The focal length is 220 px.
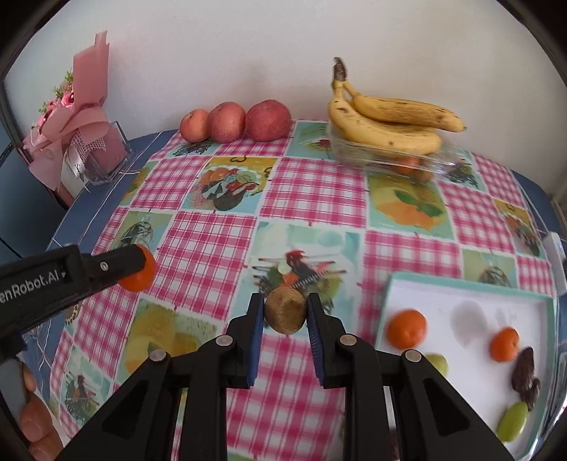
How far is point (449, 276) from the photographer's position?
0.183 meters

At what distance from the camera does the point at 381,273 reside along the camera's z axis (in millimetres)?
202

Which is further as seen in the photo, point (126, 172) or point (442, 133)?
point (126, 172)

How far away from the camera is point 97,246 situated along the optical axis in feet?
0.904

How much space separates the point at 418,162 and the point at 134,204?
1.441ft

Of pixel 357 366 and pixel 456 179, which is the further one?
pixel 456 179

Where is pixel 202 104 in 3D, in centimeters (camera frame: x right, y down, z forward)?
(-17.7, -30.8, 38.6)

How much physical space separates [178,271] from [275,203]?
0.463 feet

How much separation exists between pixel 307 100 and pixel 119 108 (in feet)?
1.724

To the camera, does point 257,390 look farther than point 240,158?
No

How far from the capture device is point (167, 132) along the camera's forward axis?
445 mm

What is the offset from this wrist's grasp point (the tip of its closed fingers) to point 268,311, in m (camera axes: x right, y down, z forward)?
(-0.009, 0.000, -0.016)

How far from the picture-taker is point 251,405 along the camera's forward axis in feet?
0.500

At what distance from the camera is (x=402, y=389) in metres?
0.056

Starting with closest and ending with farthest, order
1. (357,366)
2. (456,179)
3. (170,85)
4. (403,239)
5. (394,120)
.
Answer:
(357,366)
(403,239)
(394,120)
(456,179)
(170,85)

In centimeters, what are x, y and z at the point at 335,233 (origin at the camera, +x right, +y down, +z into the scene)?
(5.7, -1.1, 22.9)

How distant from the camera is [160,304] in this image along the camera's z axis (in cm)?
21.2

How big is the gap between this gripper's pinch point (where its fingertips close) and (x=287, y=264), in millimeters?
94

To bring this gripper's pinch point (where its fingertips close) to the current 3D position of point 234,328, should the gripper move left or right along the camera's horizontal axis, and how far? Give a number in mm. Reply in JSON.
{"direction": "left", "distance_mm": 22}

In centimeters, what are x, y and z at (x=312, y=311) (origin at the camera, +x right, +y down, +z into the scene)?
(1.4, 3.3, 10.1)

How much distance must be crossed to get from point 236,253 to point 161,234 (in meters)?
0.121

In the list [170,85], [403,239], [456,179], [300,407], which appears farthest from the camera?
[170,85]

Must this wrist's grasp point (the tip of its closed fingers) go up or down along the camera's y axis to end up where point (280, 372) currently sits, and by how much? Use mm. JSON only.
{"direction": "down", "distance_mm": 77}

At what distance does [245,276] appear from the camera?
8.70 inches

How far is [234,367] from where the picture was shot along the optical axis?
69 millimetres

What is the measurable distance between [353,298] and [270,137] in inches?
11.06

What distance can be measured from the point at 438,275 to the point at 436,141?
0.181 metres
